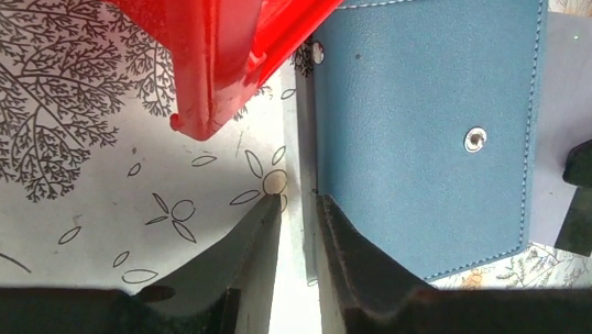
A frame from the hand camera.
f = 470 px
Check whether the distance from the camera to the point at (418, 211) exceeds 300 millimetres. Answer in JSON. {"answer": false}
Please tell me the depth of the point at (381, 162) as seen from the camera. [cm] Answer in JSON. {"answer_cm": 14.6}
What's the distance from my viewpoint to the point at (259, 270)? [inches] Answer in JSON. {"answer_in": 3.4}
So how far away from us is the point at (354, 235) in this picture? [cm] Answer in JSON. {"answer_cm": 10.6}
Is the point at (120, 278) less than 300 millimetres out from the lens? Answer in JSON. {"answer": true}
